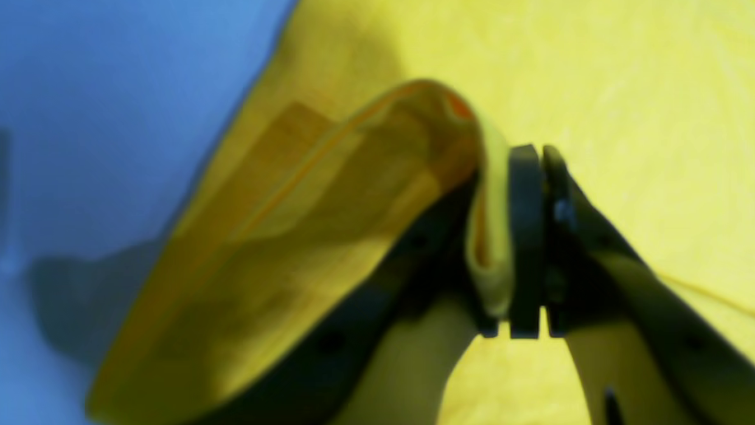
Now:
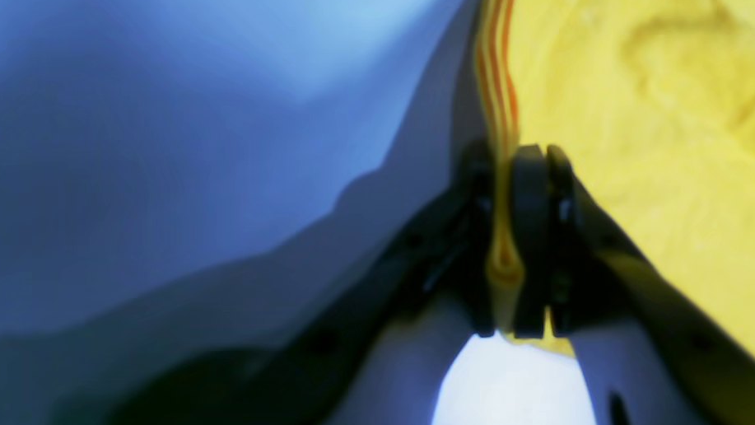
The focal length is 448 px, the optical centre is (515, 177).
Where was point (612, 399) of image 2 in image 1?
on the gripper
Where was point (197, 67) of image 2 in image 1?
out of view
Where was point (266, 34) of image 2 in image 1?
out of view
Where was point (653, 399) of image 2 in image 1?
on the gripper
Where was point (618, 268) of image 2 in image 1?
on the gripper
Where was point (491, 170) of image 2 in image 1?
on the gripper
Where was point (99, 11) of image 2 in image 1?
out of view
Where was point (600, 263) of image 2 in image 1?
on the gripper
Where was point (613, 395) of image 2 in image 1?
on the gripper
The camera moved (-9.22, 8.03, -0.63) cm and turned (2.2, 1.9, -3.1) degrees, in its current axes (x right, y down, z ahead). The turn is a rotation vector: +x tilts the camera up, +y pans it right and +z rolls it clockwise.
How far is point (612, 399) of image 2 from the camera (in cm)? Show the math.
Match in image 1: it moves with the camera, so can't triangulate
Estimated depth ≈ 7.8 cm
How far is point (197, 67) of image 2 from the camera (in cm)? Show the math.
Match in image 1: out of view, so can't triangulate
Estimated depth ≈ 9.1 cm
